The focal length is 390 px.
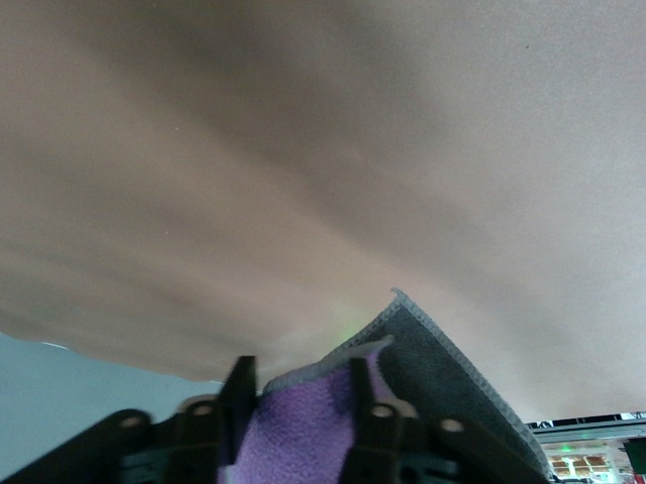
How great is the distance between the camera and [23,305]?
512 mm

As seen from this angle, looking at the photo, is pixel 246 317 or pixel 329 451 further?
pixel 246 317

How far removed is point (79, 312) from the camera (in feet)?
1.742

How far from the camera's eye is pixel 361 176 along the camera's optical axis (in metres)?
0.314

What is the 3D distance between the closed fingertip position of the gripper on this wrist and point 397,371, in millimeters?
52

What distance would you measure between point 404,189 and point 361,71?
0.380 ft

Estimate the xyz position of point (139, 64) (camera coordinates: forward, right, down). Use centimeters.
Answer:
(23.3, -11.2, -11.0)

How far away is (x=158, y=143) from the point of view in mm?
283

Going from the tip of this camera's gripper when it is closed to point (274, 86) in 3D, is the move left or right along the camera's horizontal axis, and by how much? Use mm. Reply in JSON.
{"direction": "left", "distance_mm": 22}

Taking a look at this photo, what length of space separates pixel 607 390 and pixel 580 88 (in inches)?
37.94

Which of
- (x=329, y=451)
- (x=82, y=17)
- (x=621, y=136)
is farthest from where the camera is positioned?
(x=621, y=136)

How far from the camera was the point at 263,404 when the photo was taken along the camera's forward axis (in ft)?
0.523

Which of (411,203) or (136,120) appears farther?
(411,203)

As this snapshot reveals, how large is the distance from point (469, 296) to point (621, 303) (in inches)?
8.28

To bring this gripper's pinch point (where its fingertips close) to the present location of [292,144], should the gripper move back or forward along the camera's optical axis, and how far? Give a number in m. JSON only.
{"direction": "forward", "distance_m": 0.122}

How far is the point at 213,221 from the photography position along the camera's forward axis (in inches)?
14.22

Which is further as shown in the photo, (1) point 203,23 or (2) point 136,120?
(2) point 136,120

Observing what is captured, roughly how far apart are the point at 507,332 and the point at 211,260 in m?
0.456

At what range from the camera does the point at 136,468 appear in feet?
0.340

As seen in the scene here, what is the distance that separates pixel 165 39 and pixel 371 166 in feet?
0.534

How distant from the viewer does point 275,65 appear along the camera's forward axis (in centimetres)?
23.4

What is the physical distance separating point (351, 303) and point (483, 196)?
23.3 centimetres

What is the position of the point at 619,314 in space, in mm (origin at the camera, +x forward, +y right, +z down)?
(547, 414, 96)

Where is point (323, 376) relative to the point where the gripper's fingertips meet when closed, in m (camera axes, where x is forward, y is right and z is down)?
(-0.004, 0.009, -0.009)

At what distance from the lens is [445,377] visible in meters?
0.189

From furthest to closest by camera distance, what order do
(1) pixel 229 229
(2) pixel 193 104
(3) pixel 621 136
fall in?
(1) pixel 229 229, (3) pixel 621 136, (2) pixel 193 104

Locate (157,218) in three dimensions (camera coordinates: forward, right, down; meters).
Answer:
(0.356, -0.154, -0.026)
